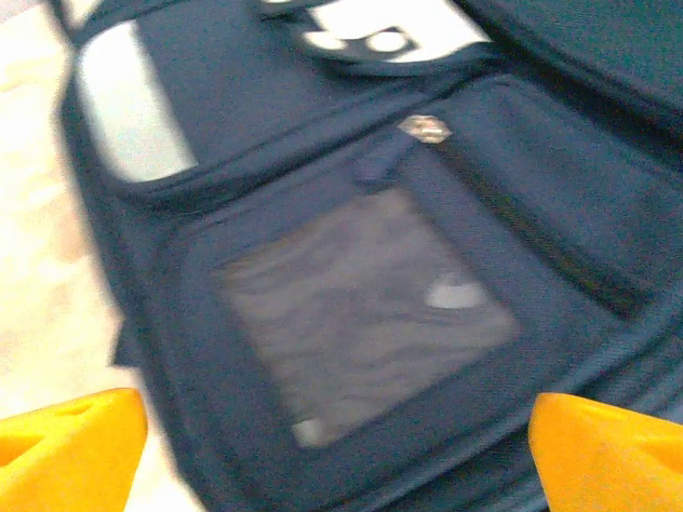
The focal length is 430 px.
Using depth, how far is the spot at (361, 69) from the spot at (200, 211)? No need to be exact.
10 cm

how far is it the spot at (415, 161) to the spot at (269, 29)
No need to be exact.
10 cm

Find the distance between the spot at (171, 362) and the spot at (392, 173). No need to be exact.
12 cm

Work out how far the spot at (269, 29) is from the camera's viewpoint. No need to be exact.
21 cm

